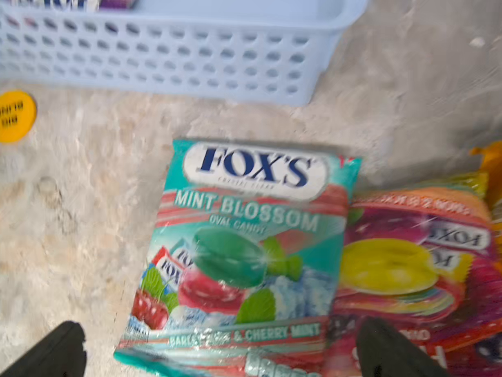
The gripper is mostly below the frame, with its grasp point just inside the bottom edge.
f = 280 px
> In 3D, how far are the fingertips from the orange-red bag near <413, 261>?
[a] 8 inches
[b] 4 inches
[c] 5 inches
c
